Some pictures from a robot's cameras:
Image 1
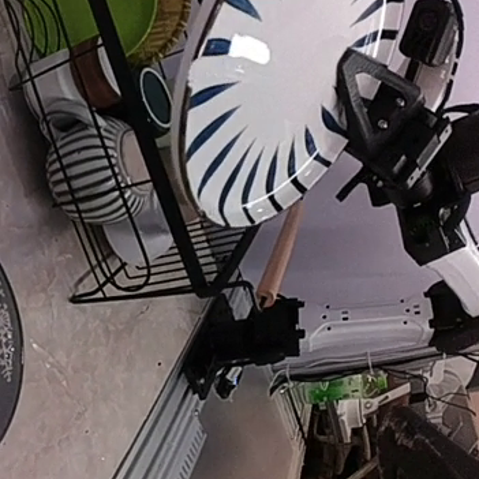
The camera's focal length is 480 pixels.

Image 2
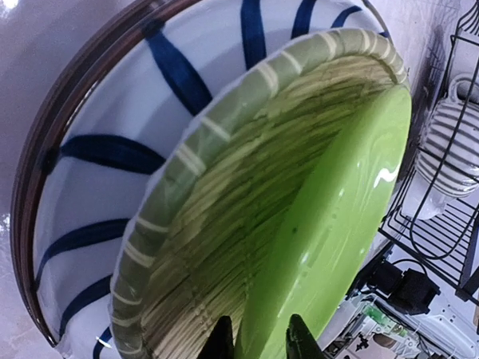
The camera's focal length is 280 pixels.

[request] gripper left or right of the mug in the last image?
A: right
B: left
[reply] B
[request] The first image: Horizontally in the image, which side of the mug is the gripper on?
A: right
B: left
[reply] A
